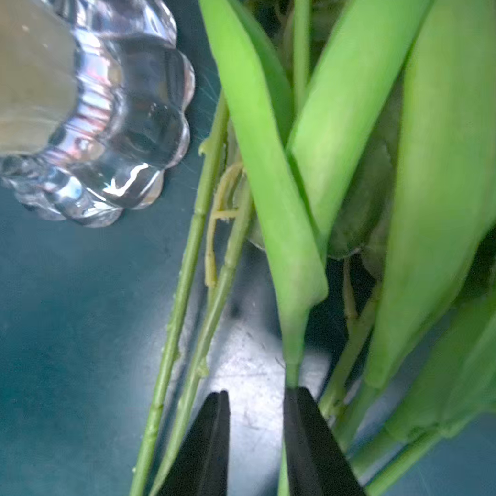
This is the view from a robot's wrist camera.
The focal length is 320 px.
Question: From the wrist camera, does the flowers seen at (438, 182) show up left or right of the gripper?
Answer: Right.

